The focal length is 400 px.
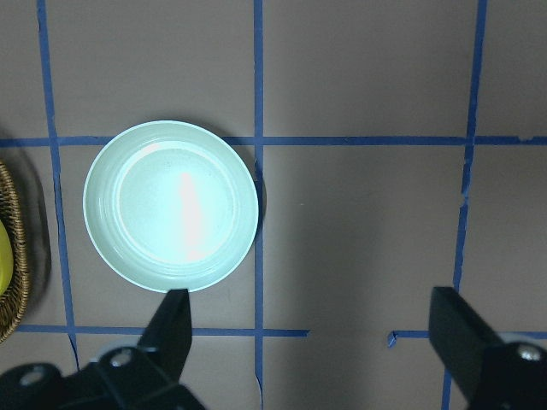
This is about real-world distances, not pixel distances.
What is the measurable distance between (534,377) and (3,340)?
55.2cm

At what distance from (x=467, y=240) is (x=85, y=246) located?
0.458 m

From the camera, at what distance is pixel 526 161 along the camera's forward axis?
0.455 metres

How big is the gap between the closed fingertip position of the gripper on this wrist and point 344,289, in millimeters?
342

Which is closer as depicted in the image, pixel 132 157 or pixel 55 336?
pixel 132 157

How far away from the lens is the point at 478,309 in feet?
1.604

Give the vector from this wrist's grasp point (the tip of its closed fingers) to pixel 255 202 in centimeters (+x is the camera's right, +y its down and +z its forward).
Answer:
(-3.9, -4.0, 29.2)

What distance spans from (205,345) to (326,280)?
174mm

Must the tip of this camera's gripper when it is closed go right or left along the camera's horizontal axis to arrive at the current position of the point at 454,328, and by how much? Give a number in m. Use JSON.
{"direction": "right", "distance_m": 0.043}

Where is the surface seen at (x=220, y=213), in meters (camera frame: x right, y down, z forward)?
(-0.069, 0.012, 0.467)

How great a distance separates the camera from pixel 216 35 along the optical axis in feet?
1.433

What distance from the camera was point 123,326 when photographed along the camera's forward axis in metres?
0.504

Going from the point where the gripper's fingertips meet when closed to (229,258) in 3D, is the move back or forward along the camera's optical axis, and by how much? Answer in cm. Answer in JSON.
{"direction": "forward", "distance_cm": 30.8}

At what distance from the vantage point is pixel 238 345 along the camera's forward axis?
505mm

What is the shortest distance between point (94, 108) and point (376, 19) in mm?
328

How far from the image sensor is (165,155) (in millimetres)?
456

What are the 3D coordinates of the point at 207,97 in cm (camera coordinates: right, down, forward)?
(-8.2, -11.9, 44.9)

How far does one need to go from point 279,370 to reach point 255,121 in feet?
1.025

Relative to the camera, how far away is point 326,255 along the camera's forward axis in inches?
18.90

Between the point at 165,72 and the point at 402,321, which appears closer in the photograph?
the point at 165,72

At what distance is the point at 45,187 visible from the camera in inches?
18.62

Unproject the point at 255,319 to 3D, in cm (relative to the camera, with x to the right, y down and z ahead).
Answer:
(-3.0, 14.5, 49.8)

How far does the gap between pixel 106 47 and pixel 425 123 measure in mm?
365

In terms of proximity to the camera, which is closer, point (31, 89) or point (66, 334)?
point (31, 89)

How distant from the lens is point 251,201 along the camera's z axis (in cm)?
45.3
